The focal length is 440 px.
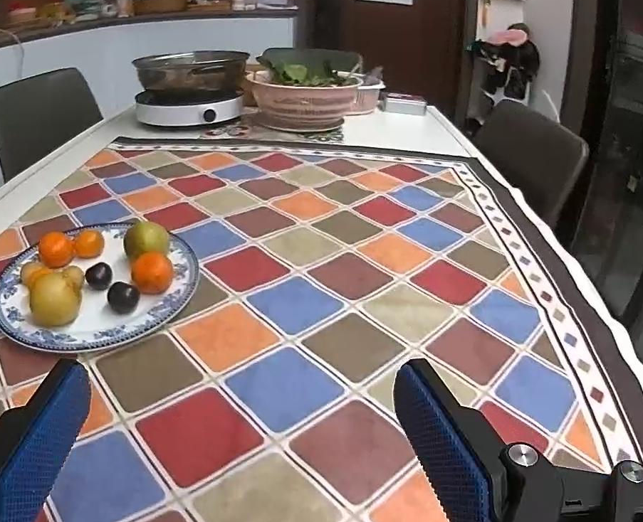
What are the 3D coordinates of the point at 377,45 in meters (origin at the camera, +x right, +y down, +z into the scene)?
(0.351, -1.196, 2.247)

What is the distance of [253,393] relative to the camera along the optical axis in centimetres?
31.2

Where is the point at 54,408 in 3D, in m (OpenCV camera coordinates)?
(-0.059, 0.035, 0.082)

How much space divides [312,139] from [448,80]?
6.028 ft

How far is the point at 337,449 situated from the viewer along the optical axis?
0.277 metres

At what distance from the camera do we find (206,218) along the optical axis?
0.534 metres

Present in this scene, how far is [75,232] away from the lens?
1.495 ft

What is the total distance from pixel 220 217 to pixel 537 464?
1.662 feet

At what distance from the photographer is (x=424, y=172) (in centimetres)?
73.1

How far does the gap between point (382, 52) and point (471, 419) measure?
2.508 m

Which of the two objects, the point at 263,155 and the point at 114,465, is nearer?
the point at 114,465

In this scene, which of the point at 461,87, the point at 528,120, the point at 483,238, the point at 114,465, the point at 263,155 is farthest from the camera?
the point at 461,87

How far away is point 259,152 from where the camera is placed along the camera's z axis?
0.754 m

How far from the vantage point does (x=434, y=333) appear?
1.270 ft

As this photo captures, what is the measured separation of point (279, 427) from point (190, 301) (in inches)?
6.36

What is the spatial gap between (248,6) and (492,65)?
4.075ft

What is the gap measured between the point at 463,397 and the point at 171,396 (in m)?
0.224

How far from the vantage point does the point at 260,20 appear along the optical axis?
178.3 centimetres

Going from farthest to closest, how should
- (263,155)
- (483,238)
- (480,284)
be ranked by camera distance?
(263,155) → (483,238) → (480,284)

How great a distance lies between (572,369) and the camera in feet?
1.162

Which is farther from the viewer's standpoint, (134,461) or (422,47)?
(422,47)

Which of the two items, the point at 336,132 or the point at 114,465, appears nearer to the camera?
the point at 114,465

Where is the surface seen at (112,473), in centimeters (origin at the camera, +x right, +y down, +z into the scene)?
(-12.8, 14.0, 23.6)
